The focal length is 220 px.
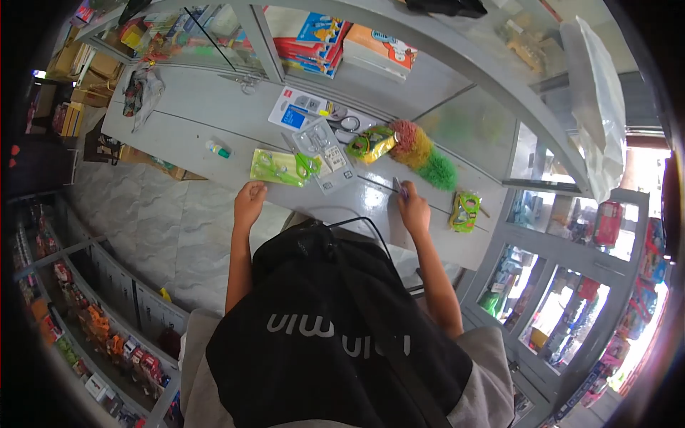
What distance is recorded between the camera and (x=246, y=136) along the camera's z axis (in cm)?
49.8

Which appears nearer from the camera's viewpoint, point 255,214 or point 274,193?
point 255,214

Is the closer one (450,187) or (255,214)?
(255,214)

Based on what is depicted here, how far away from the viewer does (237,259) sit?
1.161 feet

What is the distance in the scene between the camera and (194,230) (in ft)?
4.182

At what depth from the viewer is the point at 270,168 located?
1.640ft

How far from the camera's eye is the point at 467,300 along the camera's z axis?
1285 mm

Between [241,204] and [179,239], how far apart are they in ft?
4.588

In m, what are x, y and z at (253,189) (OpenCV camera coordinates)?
(-0.202, -0.041, 0.458)

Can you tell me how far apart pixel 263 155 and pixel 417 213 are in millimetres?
380

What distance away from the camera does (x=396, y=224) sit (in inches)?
22.39

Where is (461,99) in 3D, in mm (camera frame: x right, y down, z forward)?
(328, -308, 502)

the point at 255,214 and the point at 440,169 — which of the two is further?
the point at 440,169

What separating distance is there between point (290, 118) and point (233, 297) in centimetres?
42.3

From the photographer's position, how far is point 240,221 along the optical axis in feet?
1.259

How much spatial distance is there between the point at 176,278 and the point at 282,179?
1.620m

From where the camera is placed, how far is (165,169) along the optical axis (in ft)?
2.812

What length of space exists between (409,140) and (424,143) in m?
0.045

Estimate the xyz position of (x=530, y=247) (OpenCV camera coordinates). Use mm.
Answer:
(1243, 265, 1063)

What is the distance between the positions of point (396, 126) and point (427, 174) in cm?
14.8

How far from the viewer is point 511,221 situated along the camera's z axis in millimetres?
1180
